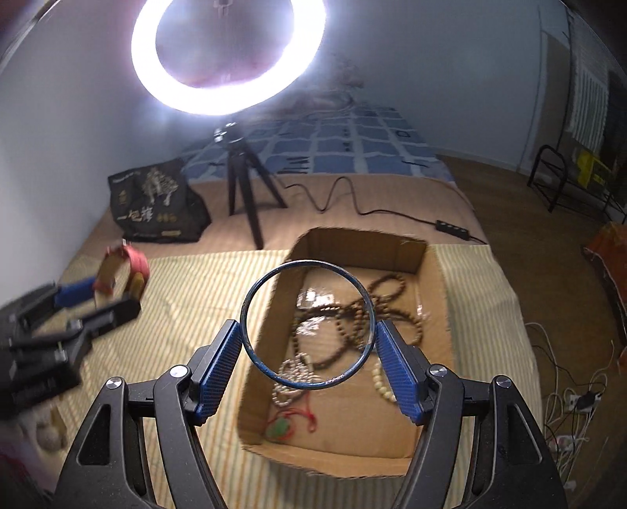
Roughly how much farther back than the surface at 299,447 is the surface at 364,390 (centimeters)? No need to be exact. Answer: 3 centimeters
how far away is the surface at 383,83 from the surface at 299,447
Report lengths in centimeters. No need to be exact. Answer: 162 centimeters
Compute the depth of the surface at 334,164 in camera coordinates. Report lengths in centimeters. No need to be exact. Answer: 60 centimeters
